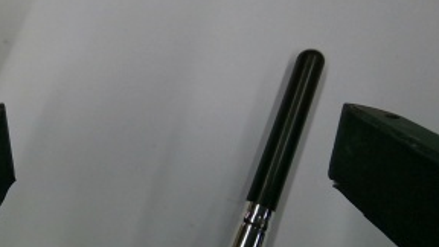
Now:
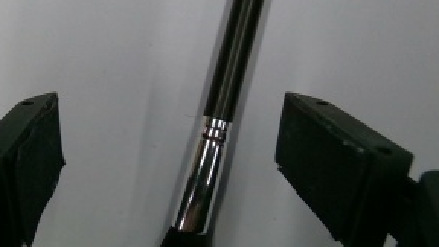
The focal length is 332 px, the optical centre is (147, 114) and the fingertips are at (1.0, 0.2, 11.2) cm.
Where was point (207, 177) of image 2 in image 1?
out of view
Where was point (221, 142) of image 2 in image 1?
[263, 230]
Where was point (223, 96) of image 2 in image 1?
[268, 184]
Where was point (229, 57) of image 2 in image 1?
[276, 148]
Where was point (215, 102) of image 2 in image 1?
[260, 189]
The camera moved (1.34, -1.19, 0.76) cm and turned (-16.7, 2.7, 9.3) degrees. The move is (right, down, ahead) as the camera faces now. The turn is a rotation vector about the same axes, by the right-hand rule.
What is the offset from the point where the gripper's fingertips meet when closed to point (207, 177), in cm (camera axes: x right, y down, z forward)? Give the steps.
Same point in image 1: out of view, so can't triangulate
Depth by eye ≈ 13.1 cm
Right of the camera = (x − centre x) × depth / focal length = (207 − 147) × 13.1 / 332 = 2.4 cm
Down from the camera = (y − centre y) × depth / focal length = (177 − 114) × 13.1 / 332 = 2.5 cm
From the fingertips = (right, down, depth) − fingertips = (2.4, 2.5, 13.1) − (1.0, 0.2, 11.2) = (1.4, 2.3, 1.9) cm
Between the fingers? no
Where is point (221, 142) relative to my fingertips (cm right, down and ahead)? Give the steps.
Same point in image 1: (263, 230)
Lens distortion: small
Corrected for the turn = (263, 230) rotated by (16.7, -2.7, -9.3) degrees = (249, 111)
Disparity in y = 111 − 142 = -31 px
Pixels from centre = 111 − 114 = -3 px
Depth = (focal length × move down − pixels from centre × move ahead) / disparity = (332 × (-1.19) − (-3) × 0.76) / (-31) = (-395.08 − (-2.28)) / (-31) = -392.8 / (-31) = 12.7 cm
Right of the camera = (x − centre x) × depth / focal length = (221 − 147) × 12.7 / 332 = 2.8 cm
Down from the camera = (y − centre y) × depth / focal length = (142 − 114) × 12.7 / 332 = 1.1 cm
From the fingertips = (right, down, depth) − fingertips = (2.8, 1.1, 12.7) − (1.0, 0.2, 11.2) = (1.8, 0.9, 1.5) cm
Between the fingers? maybe
